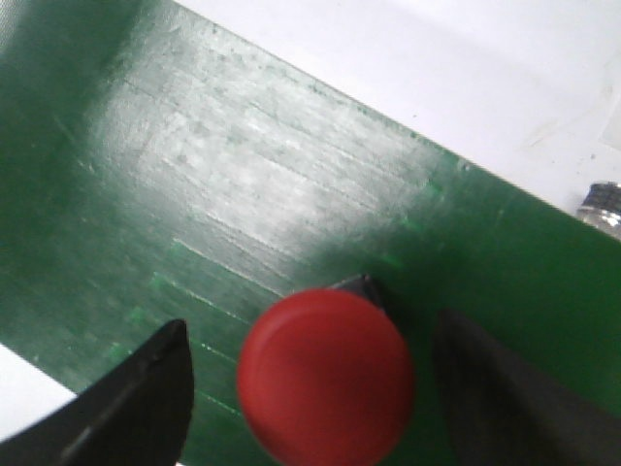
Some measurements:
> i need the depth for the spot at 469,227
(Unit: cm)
17.3 cm
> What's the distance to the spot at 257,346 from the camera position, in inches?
4.3 in
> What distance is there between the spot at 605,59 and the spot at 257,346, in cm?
24.0 cm
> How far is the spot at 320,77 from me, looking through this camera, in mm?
255 mm
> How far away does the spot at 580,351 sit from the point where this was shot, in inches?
6.6 in
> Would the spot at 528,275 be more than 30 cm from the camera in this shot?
nope
